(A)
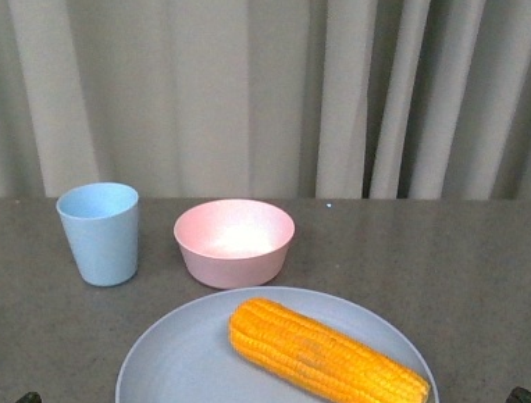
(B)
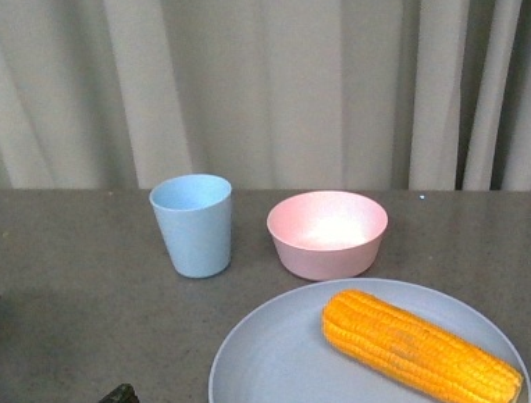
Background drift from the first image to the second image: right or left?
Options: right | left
right
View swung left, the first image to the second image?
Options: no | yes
yes
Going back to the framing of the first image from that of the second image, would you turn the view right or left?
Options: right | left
right
